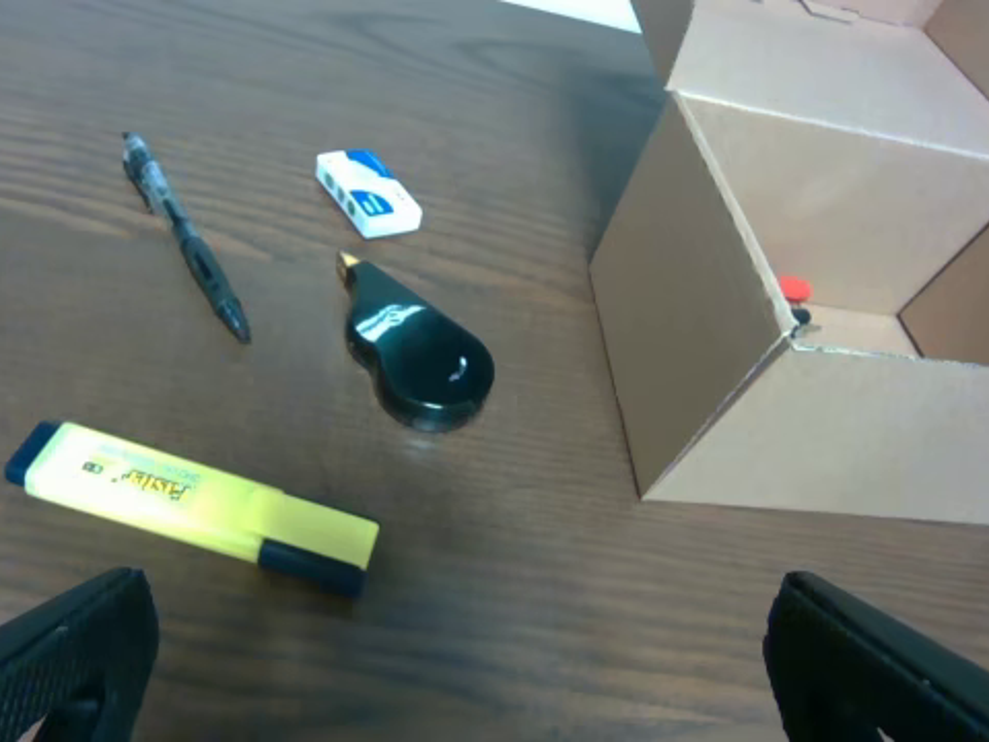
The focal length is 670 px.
**Question:** In the camera image, with column numbers increasing leftward, does the eraser at (x=371, y=196) have a larger or smaller column number than the gripper?
A) smaller B) larger
**Answer:** B) larger

**Question:** Which way, rightward or leftward in the camera's view, must the eraser at (x=371, y=196) be slid to knock into the highlighter at (x=77, y=466)?
A) rightward B) leftward
**Answer:** B) leftward

**Question:** Compared with the highlighter at (x=77, y=466), does the pen at (x=137, y=161) need the focus ring turned more toward infinity?
A) no B) yes
**Answer:** B) yes

**Question:** With y measured upward from the image's bottom edge, which of the pen at (x=137, y=161) or the highlighter at (x=77, y=466) comes first when sorting by y ascending?
A) the highlighter B) the pen
**Answer:** A) the highlighter

**Question:** For the highlighter at (x=77, y=466) to come early in a sideways sweep across the picture, which side should the sweep start on, left or right?
A) left B) right
**Answer:** A) left

**Question:** To tow the pen at (x=137, y=161) closer to the centre of the photo, which side of it should the rope be tied to, left or right?
A) right B) left
**Answer:** A) right

